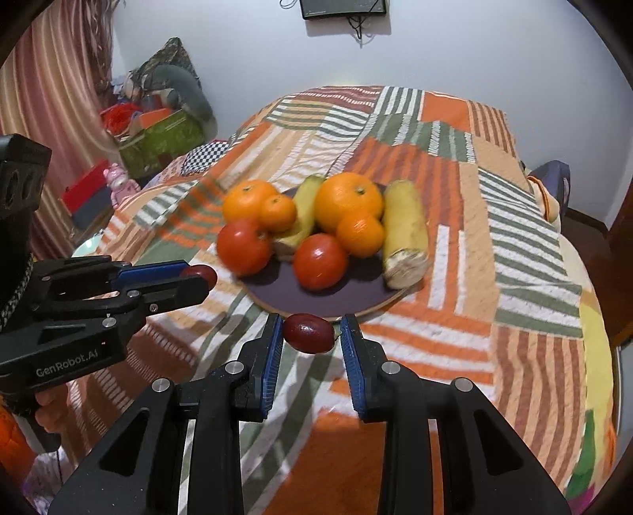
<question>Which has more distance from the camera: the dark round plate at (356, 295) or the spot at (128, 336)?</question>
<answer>the dark round plate at (356, 295)</answer>
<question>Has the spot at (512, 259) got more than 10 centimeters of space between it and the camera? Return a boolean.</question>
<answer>true</answer>
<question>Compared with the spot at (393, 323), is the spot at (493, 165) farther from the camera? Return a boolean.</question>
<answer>true</answer>
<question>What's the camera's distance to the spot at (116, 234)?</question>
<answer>approx. 30.8 centimeters</answer>
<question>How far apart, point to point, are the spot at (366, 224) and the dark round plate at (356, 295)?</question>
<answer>approx. 5.6 centimeters</answer>
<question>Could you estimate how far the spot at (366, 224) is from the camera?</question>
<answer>approx. 17.7 centimeters</answer>
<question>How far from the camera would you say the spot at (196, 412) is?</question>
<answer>approx. 6.0 centimeters</answer>
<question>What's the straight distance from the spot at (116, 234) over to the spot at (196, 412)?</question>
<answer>approx. 38.7 centimeters</answer>
